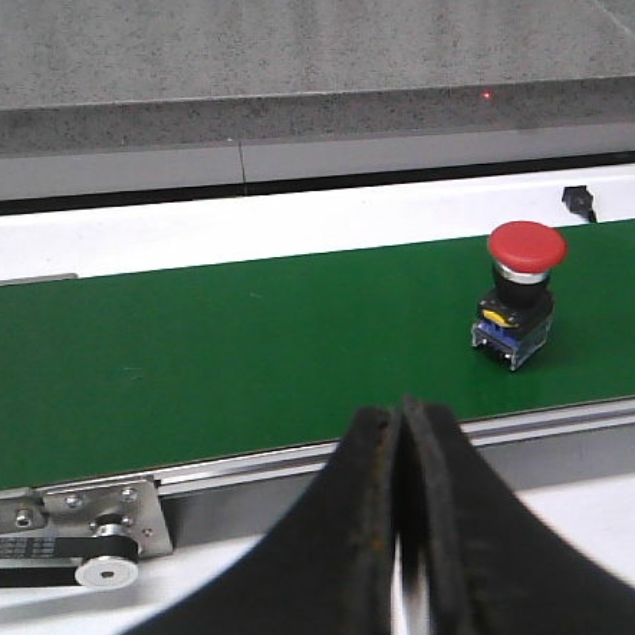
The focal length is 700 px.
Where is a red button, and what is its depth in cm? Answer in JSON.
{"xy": [525, 246], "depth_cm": 33.9}
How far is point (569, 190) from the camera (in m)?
0.624
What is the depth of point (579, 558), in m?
0.072
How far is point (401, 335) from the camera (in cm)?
40.3
